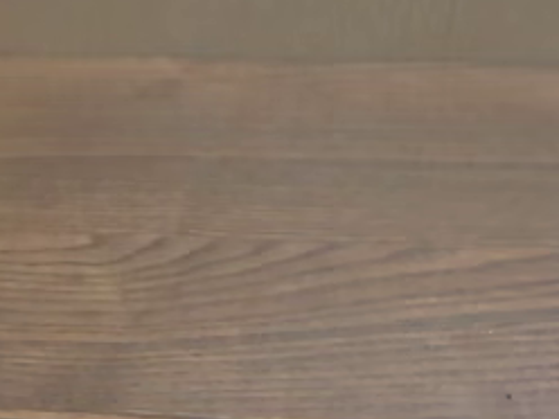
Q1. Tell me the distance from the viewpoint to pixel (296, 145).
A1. 0.49 meters

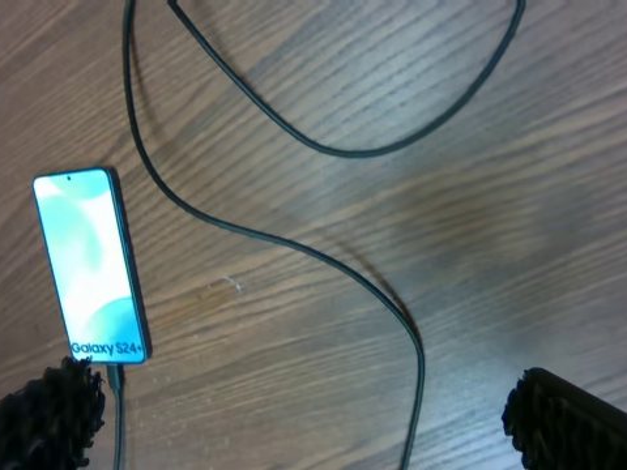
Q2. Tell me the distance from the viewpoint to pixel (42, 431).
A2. 0.07 meters

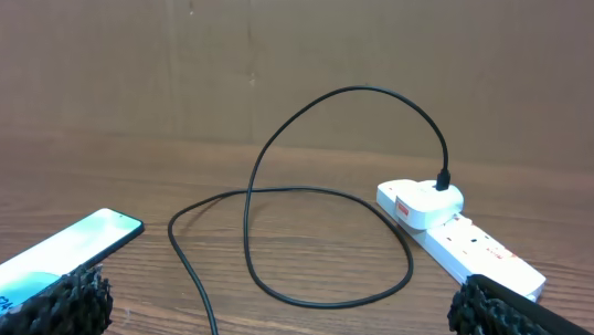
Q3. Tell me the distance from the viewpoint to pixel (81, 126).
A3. 0.69 meters

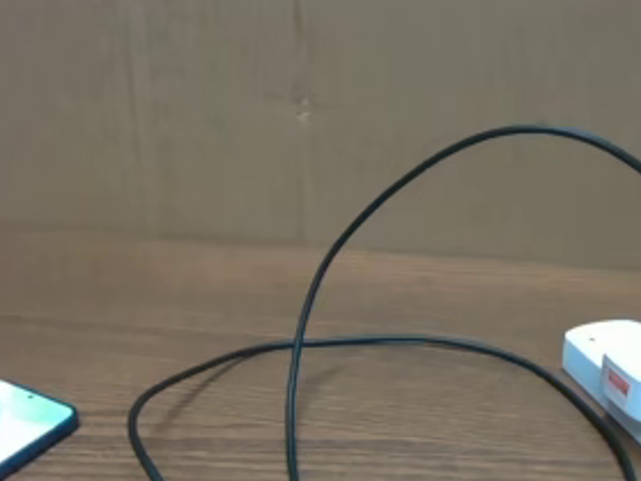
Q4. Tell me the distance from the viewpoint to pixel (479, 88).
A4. 0.58 meters

